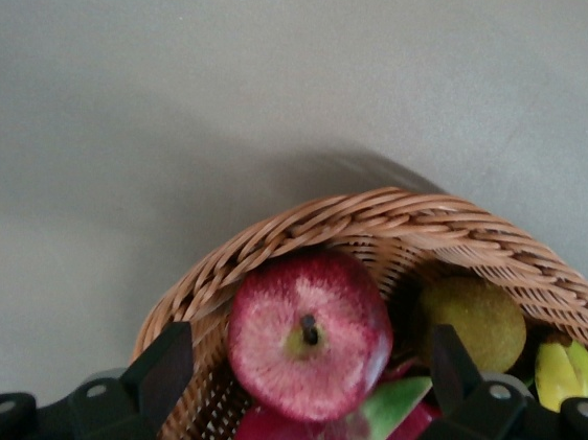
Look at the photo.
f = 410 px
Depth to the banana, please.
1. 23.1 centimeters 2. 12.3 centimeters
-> 1.
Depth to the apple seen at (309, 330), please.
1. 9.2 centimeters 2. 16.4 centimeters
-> 2.
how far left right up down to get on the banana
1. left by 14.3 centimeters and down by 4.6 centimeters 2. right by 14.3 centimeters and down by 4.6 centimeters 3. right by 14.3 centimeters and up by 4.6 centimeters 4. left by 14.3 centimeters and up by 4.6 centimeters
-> 2.
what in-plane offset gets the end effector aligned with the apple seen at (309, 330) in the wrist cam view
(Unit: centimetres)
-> Left by 0.1 centimeters and up by 0.7 centimeters.
